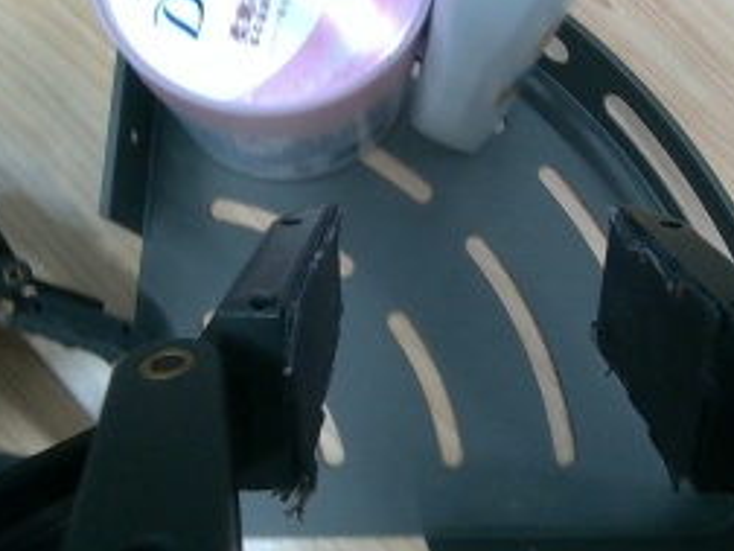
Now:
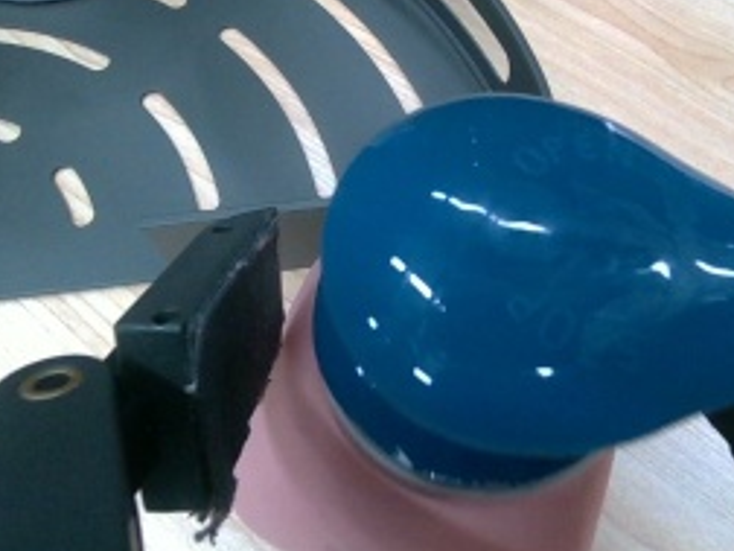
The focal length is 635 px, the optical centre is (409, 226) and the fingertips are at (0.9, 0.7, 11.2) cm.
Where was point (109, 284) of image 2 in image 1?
[362, 535]
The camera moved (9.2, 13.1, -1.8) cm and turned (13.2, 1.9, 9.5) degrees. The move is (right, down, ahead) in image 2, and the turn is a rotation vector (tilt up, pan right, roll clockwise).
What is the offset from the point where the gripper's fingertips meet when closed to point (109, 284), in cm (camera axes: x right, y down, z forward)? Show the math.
Same point in image 1: (362, 535)
Lens distortion: small
With the camera's turn undone = (362, 535) rotated by (-13.2, -1.9, -9.5) degrees = (405, 749)
Shift in y = 749 - 284 = 465 px
Pixels from centre = 749 - 226 = 523 px
Depth = (focal length * move down - pixels from centre * move ahead) / shift = (635 * 13.1 - 523 * (-1.8)) / 465 = (8318.5 - (-941.4)) / 465 = 9259.9 / 465 = 19.9 cm
Right of the camera = (x - centre x) * depth / focal length = (109 - 409) * 19.9 / 635 = -9.4 cm
Down from the camera = (y - centre y) * depth / focal length = (284 - 226) * 19.9 / 635 = 1.8 cm
From the fingertips = (right, down, depth) - fingertips = (-9.4, 1.8, 19.9) - (0.9, 0.7, 11.2) = (-10.3, 1.1, 8.7) cm
Between the fingers? no
